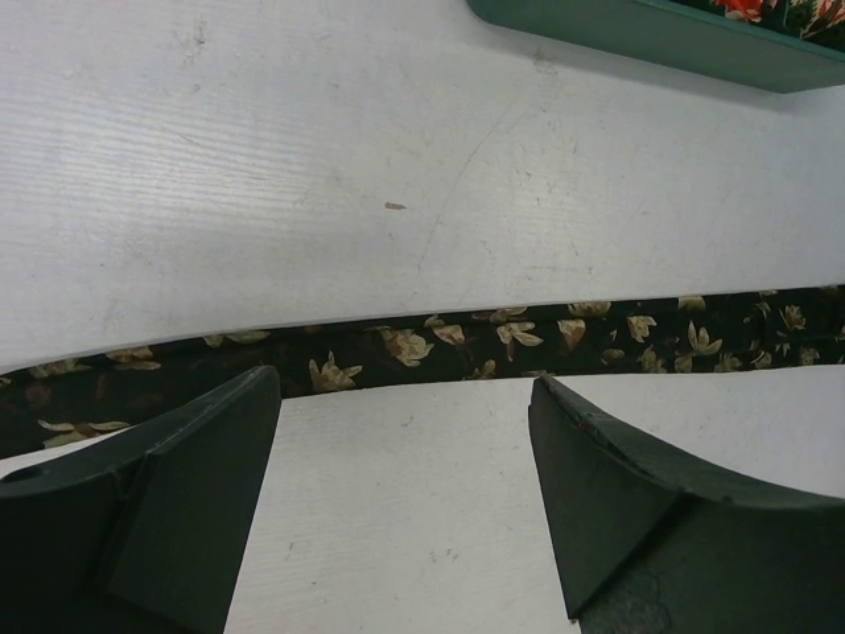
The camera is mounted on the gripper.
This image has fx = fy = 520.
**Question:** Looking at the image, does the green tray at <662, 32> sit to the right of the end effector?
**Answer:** yes

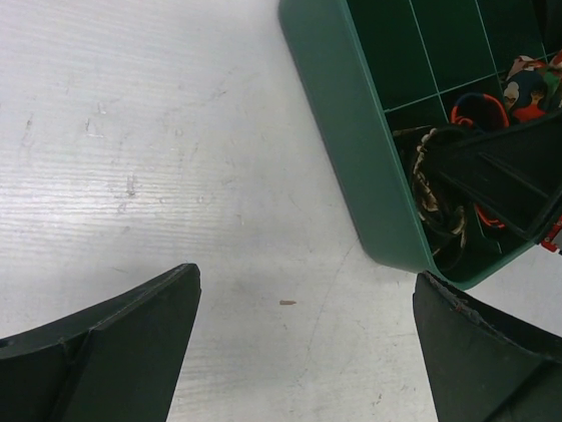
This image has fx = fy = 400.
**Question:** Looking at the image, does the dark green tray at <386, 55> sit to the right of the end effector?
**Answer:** yes

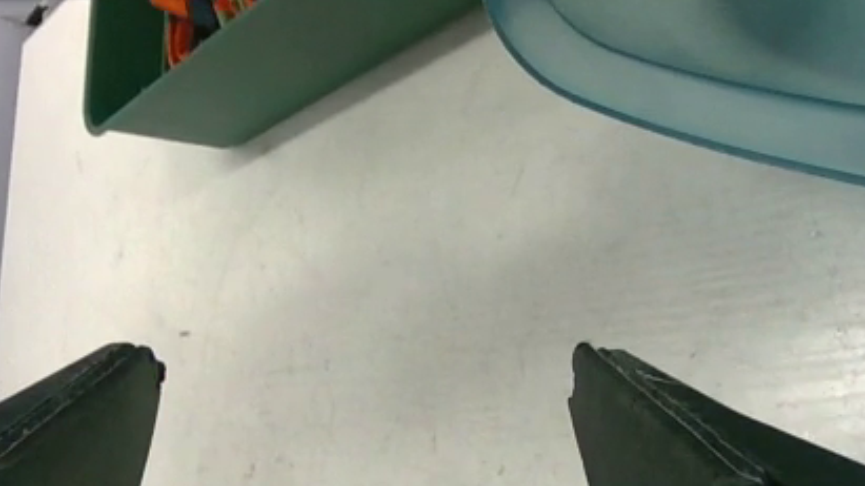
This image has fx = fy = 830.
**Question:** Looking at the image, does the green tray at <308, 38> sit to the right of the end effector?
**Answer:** no

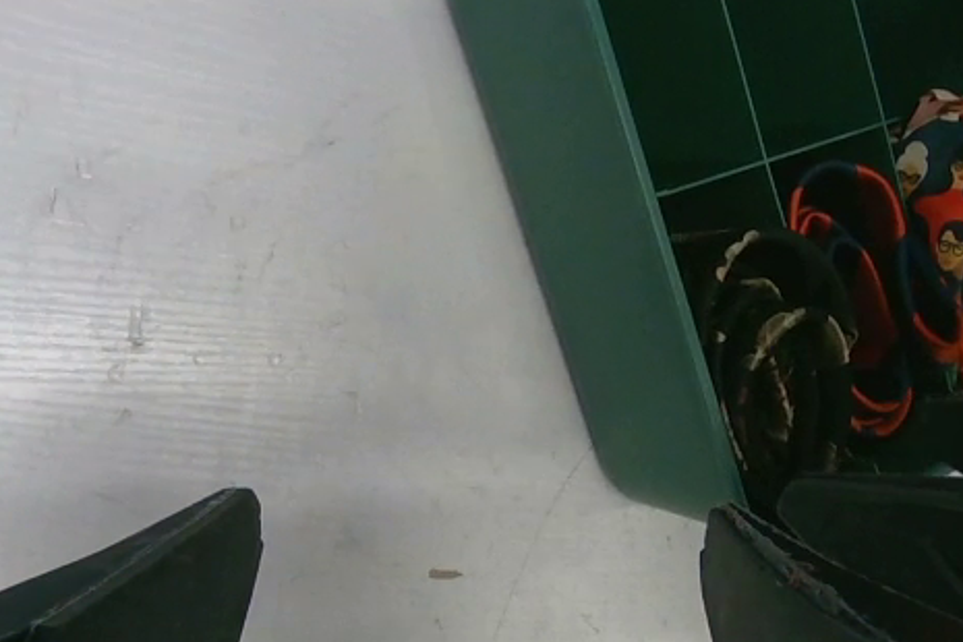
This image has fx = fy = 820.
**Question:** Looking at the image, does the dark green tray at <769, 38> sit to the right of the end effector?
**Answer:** yes

